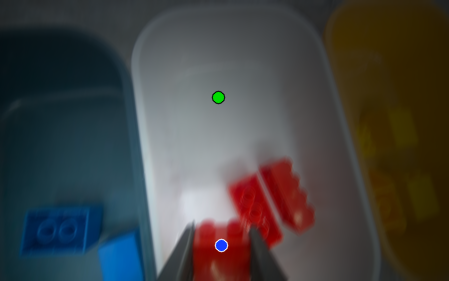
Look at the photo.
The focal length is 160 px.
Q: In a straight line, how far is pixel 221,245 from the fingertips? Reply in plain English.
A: 0.018 m from the fingertips.
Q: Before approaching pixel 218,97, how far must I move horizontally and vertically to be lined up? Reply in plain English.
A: Move the gripper 0.001 m to the left and 0.050 m up.
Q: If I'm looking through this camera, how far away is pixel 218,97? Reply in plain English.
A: It's roughly 0.186 m from the lens.
